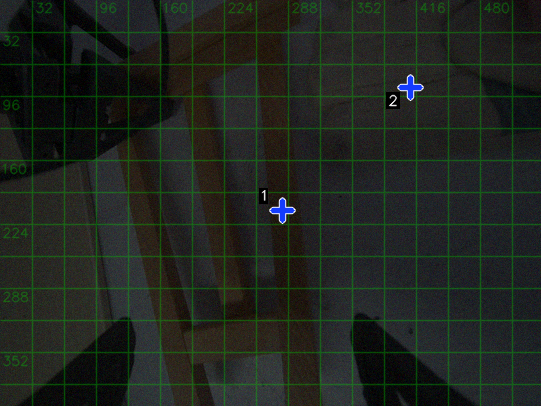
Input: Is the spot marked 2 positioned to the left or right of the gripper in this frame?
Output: right
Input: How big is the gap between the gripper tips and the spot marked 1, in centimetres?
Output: 7.0 centimeters
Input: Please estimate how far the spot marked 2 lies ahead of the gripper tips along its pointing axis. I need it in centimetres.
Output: 9.7 centimeters
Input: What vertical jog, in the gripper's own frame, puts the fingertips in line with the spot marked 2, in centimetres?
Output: up 8.2 centimeters
